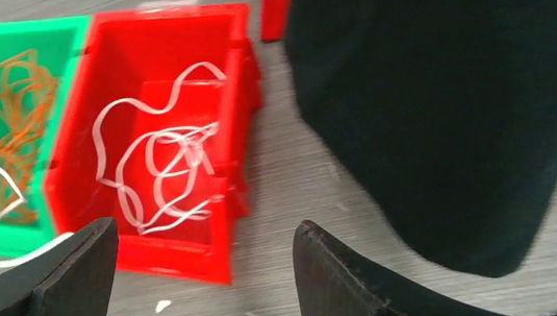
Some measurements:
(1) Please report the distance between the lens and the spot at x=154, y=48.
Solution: 342 millimetres
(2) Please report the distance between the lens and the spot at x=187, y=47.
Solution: 338 millimetres
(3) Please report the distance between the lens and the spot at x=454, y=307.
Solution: 81 millimetres
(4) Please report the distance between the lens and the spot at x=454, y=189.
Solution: 144 millimetres
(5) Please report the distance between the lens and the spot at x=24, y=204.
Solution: 335 millimetres
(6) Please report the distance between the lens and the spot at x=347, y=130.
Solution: 161 millimetres
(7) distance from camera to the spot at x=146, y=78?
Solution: 380 millimetres
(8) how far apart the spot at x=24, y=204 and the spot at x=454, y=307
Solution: 345 millimetres
